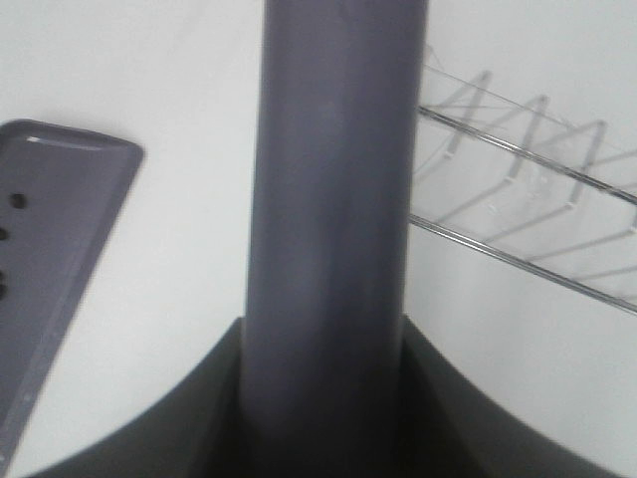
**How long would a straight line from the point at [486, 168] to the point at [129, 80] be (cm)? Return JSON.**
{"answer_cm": 26.8}

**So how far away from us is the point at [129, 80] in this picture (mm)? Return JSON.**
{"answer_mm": 354}

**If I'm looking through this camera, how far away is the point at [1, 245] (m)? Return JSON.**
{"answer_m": 0.322}

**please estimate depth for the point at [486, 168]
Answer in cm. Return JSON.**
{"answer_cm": 38.0}

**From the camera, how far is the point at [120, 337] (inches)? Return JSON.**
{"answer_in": 12.7}

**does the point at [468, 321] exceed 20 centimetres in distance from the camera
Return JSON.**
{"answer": true}

